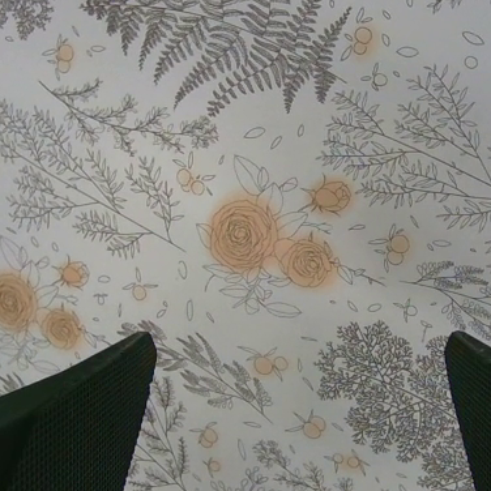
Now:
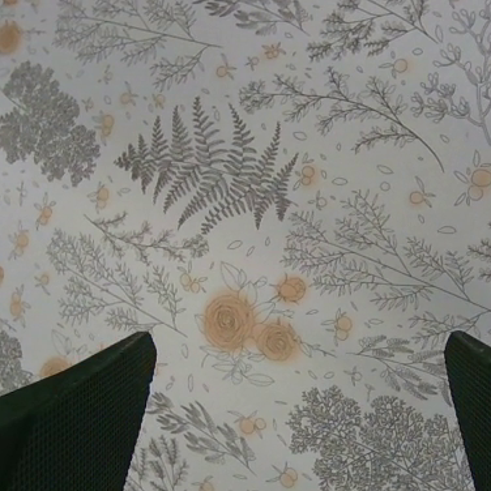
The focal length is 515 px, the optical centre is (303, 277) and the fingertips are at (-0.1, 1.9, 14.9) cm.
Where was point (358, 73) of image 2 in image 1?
out of view
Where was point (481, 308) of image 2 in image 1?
out of view
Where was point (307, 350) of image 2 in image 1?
[347, 275]
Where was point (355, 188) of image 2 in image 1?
[429, 63]
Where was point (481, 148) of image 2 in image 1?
out of view
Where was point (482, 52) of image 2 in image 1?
out of view
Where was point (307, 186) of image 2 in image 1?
[361, 55]
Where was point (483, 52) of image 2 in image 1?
out of view
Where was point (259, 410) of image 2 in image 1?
[279, 347]
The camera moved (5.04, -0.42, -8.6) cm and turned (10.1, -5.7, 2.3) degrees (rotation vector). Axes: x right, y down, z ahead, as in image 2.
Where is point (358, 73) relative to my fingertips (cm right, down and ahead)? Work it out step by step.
Same point in image 1: out of view, so can't triangulate
Depth by eye ≈ 35.2 cm
Right of the camera = (x - centre x) · depth / focal length = (358 - 303) · 35.2 / 515 = 3.8 cm
Down from the camera = (y - centre y) · depth / focal length = (73 - 277) · 35.2 / 515 = -13.9 cm
From the fingertips = (right, down, depth) - fingertips = (3.8, -13.9, 35.2) - (-0.1, 1.9, 14.9) = (3.9, -15.8, 20.3) cm
Is that point where the fingertips would close? no
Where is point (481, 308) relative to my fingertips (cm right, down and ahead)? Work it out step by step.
Same point in image 1: out of view, so can't triangulate
Depth by eye ≈ 32.4 cm
Right of the camera = (x - centre x) · depth / focal length = (481 - 303) · 32.4 / 515 = 11.2 cm
Down from the camera = (y - centre y) · depth / focal length = (308 - 277) · 32.4 / 515 = 2.0 cm
From the fingertips = (right, down, depth) - fingertips = (11.2, 2.0, 32.4) - (-0.1, 1.9, 14.9) = (11.3, 0.1, 17.5) cm
Is that point where the fingertips would close? no
